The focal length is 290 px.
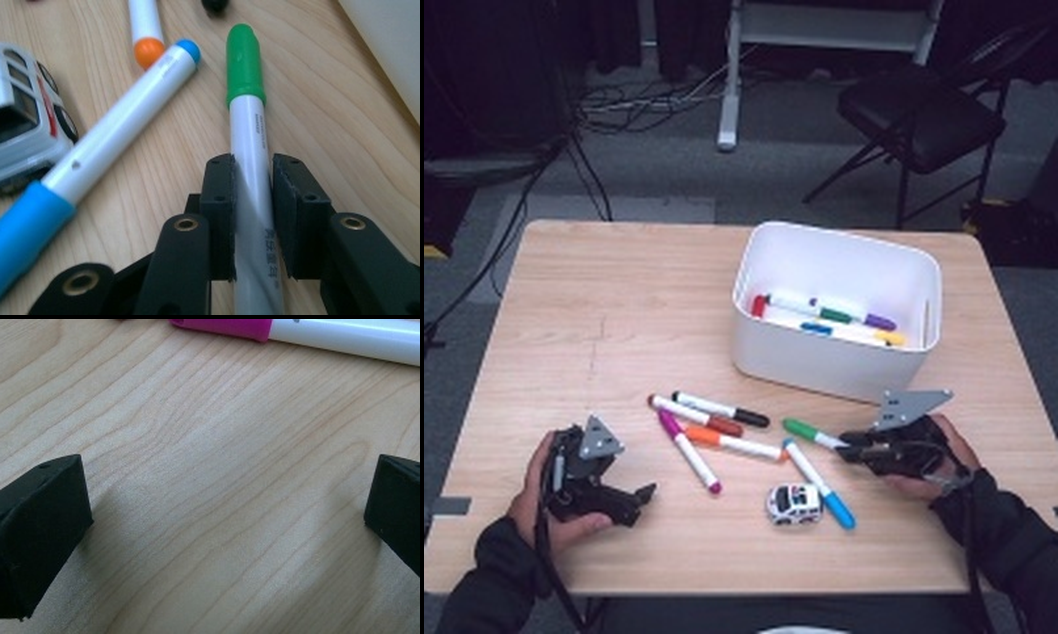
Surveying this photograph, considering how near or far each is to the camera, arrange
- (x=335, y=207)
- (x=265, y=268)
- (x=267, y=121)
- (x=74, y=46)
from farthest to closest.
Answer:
(x=74, y=46)
(x=267, y=121)
(x=335, y=207)
(x=265, y=268)

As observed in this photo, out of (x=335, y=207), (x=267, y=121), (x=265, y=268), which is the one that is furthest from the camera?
(x=267, y=121)

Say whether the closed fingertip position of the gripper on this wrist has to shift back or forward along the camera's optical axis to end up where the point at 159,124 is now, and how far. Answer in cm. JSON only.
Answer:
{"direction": "forward", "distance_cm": 1.9}

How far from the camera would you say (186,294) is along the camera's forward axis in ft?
0.159

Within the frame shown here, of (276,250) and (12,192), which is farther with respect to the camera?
(12,192)

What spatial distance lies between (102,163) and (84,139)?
0.011m

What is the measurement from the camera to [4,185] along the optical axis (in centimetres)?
10.8

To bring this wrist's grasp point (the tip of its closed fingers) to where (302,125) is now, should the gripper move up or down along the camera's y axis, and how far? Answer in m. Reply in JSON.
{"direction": "up", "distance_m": 0.021}

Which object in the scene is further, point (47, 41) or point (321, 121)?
point (47, 41)

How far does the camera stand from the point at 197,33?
0.157 metres

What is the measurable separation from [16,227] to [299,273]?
89 mm

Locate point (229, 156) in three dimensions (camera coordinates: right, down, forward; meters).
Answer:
(0.006, 0.000, 0.092)

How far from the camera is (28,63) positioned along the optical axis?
0.118 m

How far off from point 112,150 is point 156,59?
0.165 ft

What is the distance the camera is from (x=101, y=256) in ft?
0.346

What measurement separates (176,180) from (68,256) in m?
0.047

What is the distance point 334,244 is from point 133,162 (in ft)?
0.286

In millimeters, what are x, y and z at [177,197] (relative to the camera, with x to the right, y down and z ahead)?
(-12, 16, 114)

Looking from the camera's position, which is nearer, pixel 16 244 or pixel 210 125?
pixel 16 244

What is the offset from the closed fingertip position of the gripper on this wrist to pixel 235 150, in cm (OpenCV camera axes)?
(-0.8, -0.9, -1.5)

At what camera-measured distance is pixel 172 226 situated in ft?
0.218

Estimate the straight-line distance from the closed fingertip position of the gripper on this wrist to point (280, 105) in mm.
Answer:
41

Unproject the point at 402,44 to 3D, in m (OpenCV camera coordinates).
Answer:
(0.080, -0.047, 0.113)

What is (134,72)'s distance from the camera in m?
0.146

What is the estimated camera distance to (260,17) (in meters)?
0.162

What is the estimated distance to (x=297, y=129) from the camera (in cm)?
12.6

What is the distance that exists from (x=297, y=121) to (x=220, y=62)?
51 millimetres
